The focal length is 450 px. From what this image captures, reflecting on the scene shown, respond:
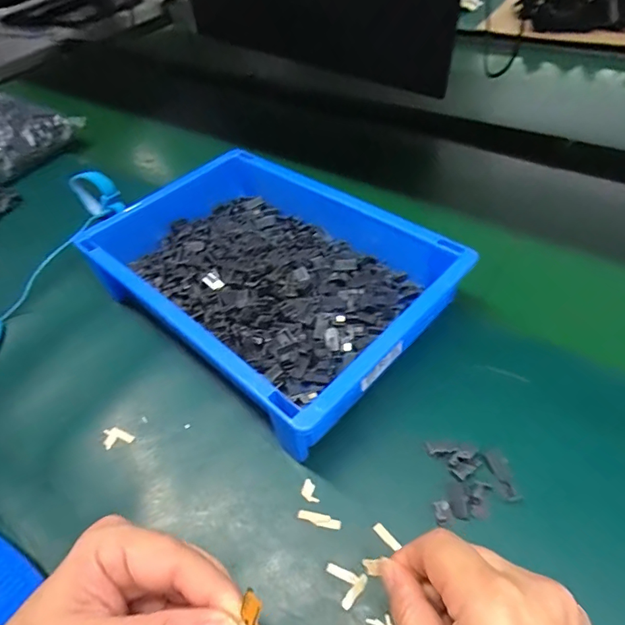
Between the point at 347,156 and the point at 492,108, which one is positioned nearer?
the point at 492,108

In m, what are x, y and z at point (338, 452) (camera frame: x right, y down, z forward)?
(0.019, 0.103, 0.331)

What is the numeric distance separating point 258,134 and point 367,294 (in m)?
0.575

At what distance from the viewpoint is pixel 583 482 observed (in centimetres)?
30.3

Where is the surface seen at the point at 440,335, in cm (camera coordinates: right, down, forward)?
(11.1, 2.0, 38.9)

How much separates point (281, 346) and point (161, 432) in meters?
0.120

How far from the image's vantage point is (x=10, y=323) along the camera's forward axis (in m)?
0.459

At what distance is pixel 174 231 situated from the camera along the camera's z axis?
0.489m

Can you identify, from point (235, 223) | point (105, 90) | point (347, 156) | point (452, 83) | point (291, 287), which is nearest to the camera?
point (291, 287)

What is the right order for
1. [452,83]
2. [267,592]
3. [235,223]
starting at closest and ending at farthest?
[267,592] → [235,223] → [452,83]

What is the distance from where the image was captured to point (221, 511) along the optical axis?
1.043 ft

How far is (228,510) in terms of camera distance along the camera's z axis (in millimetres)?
318

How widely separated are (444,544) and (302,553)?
141 millimetres

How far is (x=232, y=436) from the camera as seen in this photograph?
0.352m

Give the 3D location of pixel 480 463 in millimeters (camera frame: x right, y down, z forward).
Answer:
(115, 104, 310)

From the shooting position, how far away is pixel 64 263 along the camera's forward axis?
1.573ft

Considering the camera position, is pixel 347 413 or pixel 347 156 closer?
pixel 347 413

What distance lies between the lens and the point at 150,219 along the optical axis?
1.546ft

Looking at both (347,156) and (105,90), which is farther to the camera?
(105,90)

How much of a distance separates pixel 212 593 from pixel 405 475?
17.5cm

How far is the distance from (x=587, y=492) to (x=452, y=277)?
17.2 cm

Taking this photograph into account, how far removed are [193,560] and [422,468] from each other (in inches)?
7.22

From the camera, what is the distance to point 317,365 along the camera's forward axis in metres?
0.352
